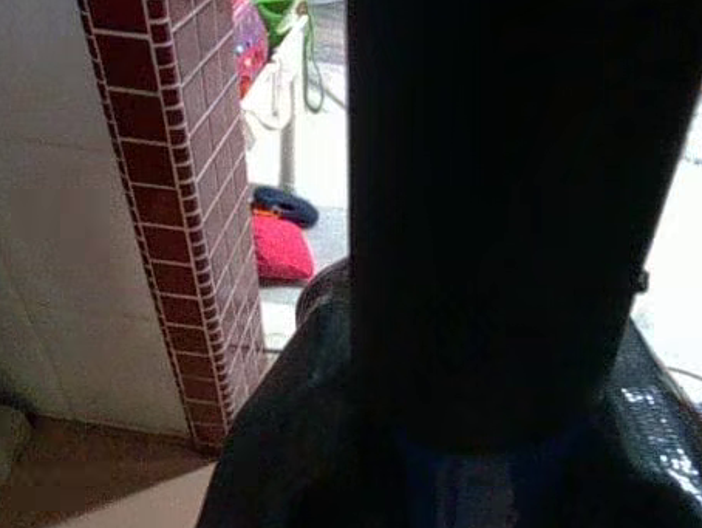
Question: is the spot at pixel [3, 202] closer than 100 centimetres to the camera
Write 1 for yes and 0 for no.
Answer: 1

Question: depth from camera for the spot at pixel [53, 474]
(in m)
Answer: 0.929 metres

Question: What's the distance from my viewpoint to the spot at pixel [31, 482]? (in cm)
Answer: 92.0 centimetres

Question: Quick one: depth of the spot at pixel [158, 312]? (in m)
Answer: 0.766 metres

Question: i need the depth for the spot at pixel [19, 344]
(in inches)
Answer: 34.5 inches

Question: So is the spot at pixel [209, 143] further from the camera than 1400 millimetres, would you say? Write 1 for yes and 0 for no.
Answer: 0

